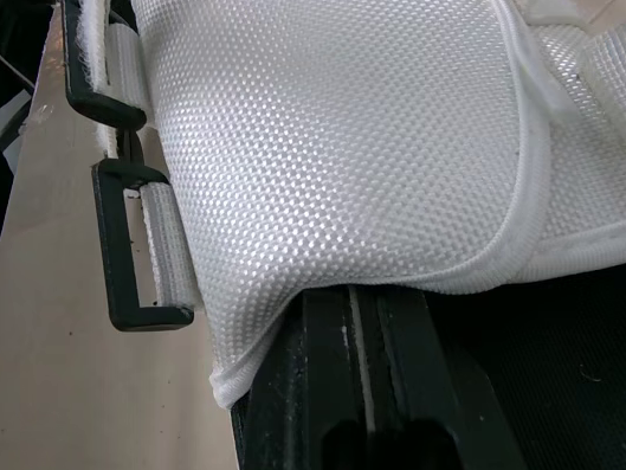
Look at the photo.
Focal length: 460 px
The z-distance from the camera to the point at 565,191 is 3.3 inches.
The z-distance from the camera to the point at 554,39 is 4.1 inches.
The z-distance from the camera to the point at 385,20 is 3.6 inches.
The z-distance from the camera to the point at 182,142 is 3.5 inches.
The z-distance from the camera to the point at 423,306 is 2.7 inches.
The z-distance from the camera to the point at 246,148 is 3.2 inches.
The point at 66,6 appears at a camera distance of 3.8 inches.
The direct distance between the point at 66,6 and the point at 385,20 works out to 2.6 inches.
